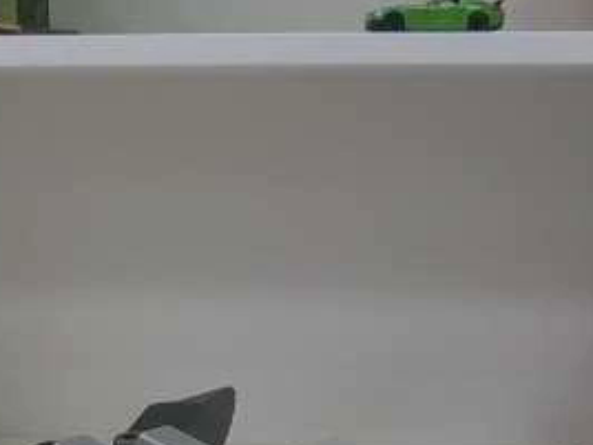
From the camera, how far is the tiny green toy car at (437, 9) in cm? A rough figure will do. Answer in a sentence. Answer: It's about 50 cm away.
The spot at (29, 65) closer than 30 cm to the lens? Yes or no? Answer: No
How far off is the spot at (589, 133) from whoever took this picture in cm? A rough figure will do. Tell me briefly. Answer: 70 cm, roughly.
Checking: how far is the spot at (16, 377) from my camera right now in cm? A rough figure will do. Answer in a sentence. Answer: It's roughly 83 cm from the lens.
